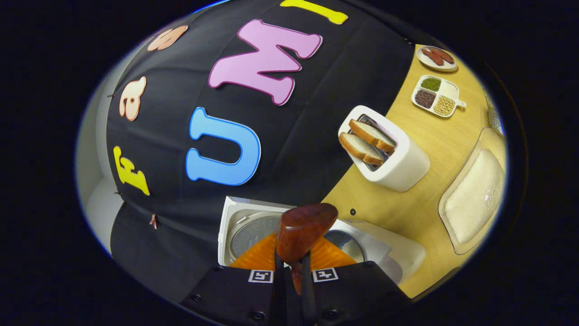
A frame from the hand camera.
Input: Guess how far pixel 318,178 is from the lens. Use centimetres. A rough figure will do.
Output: 61 cm.
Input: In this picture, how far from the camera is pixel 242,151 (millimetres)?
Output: 499 mm.
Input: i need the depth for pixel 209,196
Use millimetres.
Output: 564 mm.
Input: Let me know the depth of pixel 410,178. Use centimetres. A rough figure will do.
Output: 23 cm.
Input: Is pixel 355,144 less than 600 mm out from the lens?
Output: Yes.
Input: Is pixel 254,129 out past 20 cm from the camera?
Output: Yes.
